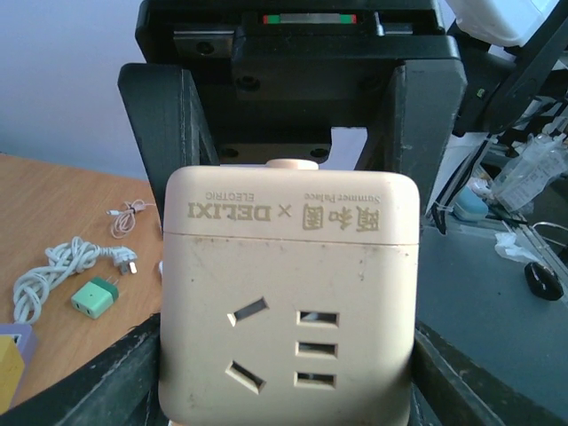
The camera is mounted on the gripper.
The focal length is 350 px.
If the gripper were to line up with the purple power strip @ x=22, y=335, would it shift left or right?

left

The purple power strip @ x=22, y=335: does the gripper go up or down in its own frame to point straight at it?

down

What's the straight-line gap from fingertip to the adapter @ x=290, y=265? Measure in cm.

3.3 cm

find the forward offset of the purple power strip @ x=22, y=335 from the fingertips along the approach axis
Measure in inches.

8.6 in

